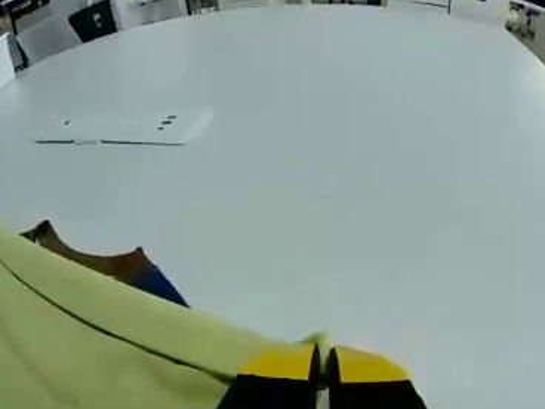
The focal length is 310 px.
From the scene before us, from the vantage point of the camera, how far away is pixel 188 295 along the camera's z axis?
16.1cm

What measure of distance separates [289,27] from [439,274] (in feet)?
1.67

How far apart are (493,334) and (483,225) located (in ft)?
0.24

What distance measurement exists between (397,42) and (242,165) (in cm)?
34.7

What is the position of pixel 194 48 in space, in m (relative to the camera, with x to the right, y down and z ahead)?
(-0.145, -0.271, 0.488)

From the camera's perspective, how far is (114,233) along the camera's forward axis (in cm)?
20.2

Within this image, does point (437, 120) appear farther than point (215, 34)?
No

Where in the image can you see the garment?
[57,368]

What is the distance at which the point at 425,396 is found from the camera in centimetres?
10.4

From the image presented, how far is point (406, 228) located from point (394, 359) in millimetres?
78

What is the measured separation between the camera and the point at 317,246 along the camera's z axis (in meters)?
0.17

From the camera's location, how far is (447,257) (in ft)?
0.49

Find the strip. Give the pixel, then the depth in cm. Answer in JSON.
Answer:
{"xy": [123, 128], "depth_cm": 31.0}

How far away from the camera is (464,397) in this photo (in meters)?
0.10

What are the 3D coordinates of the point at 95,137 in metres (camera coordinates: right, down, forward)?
(-0.206, -0.074, 0.311)

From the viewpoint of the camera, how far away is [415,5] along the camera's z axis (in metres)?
1.47

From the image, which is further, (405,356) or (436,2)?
(436,2)

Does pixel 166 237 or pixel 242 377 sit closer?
pixel 242 377

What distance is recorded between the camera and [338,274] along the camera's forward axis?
15.6 cm
